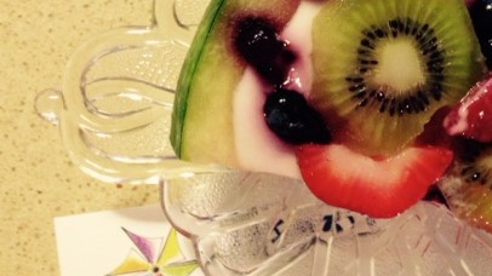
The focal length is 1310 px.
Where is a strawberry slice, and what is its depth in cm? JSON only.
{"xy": [371, 177], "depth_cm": 34.8}
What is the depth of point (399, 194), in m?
0.35
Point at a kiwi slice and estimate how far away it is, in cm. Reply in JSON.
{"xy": [390, 61], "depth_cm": 34.9}
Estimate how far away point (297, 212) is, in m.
0.37
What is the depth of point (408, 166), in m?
0.35
